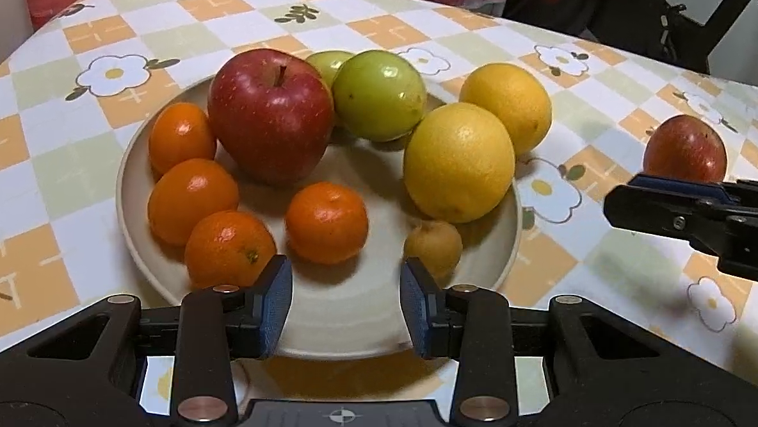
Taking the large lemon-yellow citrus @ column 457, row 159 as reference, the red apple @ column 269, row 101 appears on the left side in the photo.
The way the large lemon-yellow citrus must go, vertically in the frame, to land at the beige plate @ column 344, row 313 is down.
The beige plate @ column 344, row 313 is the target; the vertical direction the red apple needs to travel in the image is down.
